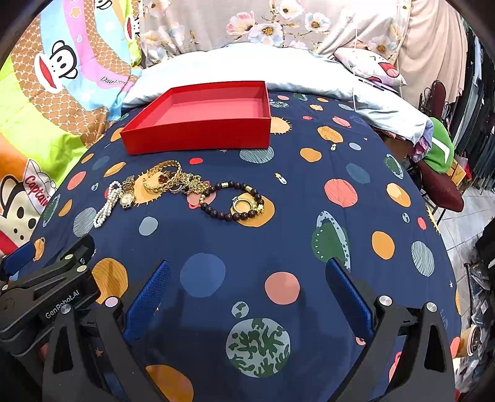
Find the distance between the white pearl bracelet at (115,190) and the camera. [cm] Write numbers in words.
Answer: twenty-one centimetres
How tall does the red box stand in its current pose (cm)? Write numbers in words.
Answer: five centimetres
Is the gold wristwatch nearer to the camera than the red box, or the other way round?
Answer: the gold wristwatch
